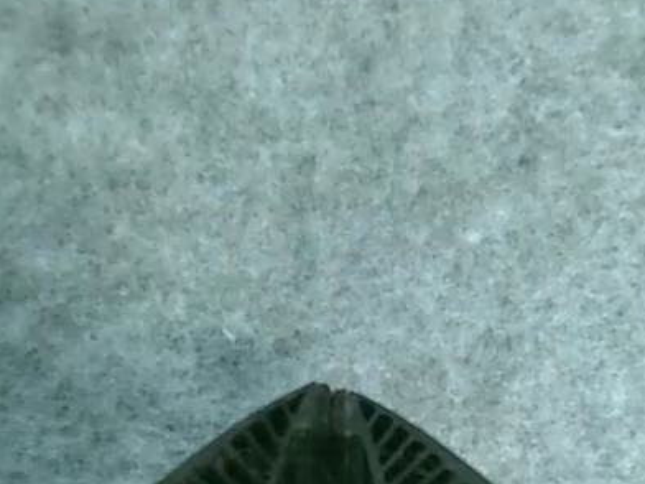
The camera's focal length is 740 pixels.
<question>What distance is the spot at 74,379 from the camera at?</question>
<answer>It's 136 millimetres away.</answer>
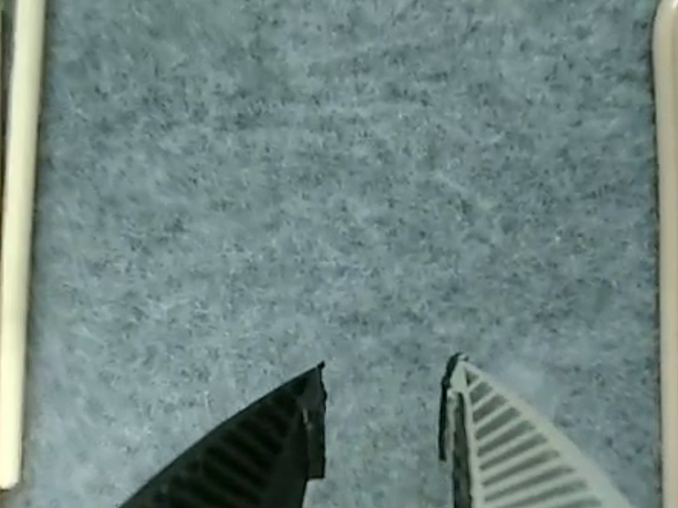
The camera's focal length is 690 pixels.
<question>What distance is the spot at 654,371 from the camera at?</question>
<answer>It's 150 millimetres away.</answer>
